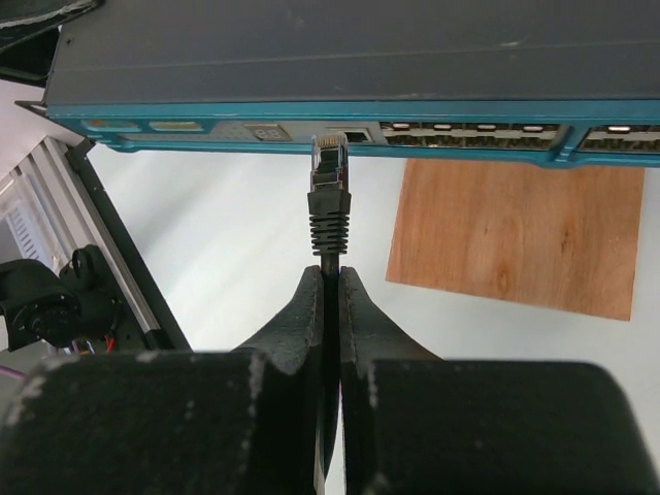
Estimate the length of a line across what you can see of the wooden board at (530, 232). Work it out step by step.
Real size ≈ 22.7 cm
Opposite edges: (397, 218), (637, 244)
Apparent size = √((637 - 397)² + (244 - 218)²) = 241 px
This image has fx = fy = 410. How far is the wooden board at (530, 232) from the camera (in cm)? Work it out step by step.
Distance = focal length × real size / apparent size = 410 × 22.7 / 241 = 38.6 cm
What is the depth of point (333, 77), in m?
0.145
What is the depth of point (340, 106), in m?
0.142
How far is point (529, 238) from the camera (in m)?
0.402
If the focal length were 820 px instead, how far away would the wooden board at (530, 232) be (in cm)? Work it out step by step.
Distance = focal length × real size / apparent size = 820 × 22.7 / 241 = 77.2 cm
